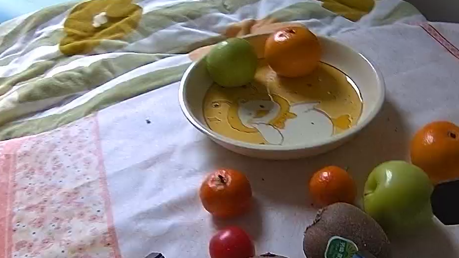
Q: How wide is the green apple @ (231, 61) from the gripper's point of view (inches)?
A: 2.2 inches
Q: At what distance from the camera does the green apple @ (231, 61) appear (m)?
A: 0.365 metres
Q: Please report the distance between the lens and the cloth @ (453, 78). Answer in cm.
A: 39.7 centimetres
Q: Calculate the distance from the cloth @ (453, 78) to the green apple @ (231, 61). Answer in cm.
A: 26.8 centimetres
